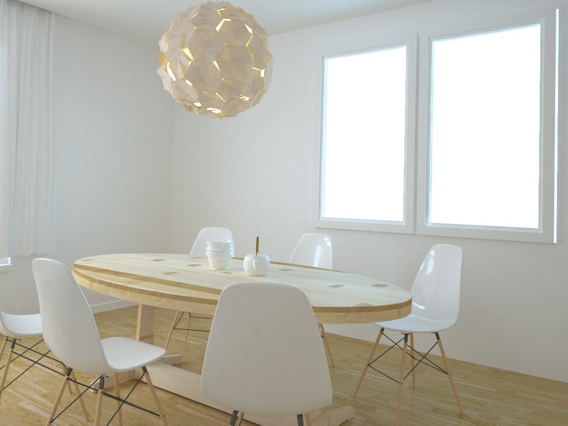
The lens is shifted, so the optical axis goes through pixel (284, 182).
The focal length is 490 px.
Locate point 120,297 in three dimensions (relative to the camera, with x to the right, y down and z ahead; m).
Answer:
(-0.77, 0.54, 2.31)

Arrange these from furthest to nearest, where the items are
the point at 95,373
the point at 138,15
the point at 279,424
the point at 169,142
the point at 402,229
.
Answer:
the point at 169,142 → the point at 138,15 → the point at 402,229 → the point at 279,424 → the point at 95,373

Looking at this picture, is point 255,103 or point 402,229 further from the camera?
point 402,229

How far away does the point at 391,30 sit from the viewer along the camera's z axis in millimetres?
4001

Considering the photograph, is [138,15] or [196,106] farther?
[138,15]

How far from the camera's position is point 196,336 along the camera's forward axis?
13.1 feet

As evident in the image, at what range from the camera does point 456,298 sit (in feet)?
8.93

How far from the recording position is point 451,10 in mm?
3722

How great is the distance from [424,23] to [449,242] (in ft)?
5.60

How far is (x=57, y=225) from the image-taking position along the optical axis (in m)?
4.39

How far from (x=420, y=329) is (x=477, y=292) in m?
1.08

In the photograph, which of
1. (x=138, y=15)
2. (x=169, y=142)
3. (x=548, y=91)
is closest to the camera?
(x=548, y=91)

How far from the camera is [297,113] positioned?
14.8 ft

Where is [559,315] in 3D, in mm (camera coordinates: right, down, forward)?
(1814, 880, 3227)

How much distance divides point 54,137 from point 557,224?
401 centimetres

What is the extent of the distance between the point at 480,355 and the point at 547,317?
1.80 feet

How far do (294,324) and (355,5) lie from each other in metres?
3.11

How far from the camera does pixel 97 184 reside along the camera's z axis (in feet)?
15.5

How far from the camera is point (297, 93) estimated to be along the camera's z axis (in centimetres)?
452

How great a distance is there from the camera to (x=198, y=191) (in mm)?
5206

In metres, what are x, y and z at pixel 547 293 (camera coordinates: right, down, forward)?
(1.76, 0.74, 3.27)

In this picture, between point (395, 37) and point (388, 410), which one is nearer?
point (388, 410)

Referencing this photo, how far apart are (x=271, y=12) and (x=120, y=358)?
3030 mm
